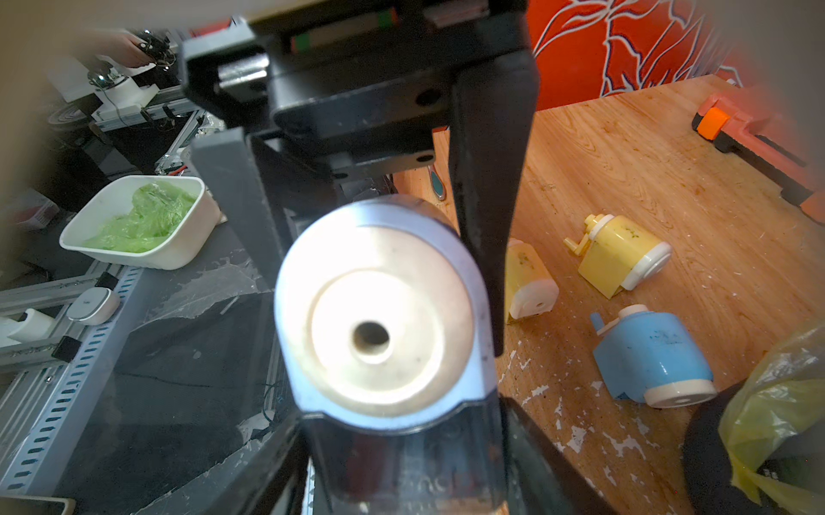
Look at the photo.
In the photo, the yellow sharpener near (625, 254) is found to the right of the gripper.
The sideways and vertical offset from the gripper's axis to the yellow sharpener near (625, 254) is 0.24 m right and 0.06 m down.
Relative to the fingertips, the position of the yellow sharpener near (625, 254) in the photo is higher.
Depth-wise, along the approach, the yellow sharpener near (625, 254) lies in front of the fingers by 0.22 m.
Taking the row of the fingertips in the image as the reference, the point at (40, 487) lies below it.
